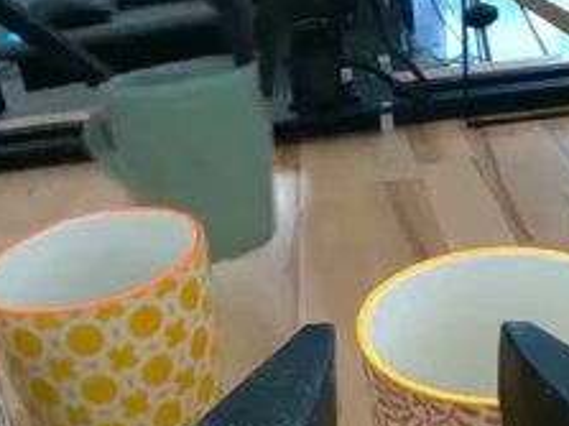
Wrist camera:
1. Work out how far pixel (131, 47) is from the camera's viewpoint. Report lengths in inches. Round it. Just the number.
41
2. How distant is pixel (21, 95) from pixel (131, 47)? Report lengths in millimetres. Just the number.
148
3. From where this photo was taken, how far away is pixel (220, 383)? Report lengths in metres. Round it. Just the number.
0.34
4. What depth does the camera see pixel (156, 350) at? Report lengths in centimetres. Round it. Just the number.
30
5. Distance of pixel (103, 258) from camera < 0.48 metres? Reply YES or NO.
YES
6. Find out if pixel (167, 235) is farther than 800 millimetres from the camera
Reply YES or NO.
NO
